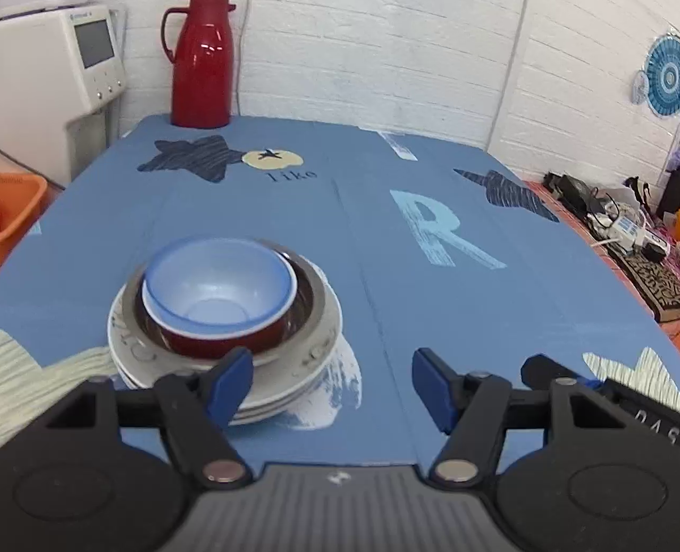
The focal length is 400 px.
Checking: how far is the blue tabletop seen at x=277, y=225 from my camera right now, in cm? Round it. 49 centimeters
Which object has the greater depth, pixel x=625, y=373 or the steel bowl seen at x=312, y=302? pixel x=625, y=373
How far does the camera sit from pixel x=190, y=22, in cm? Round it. 65 centimeters
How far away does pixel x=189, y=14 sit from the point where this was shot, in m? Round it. 0.64 meters
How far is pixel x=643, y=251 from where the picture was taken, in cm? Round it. 87 centimeters
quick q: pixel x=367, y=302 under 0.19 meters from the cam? no
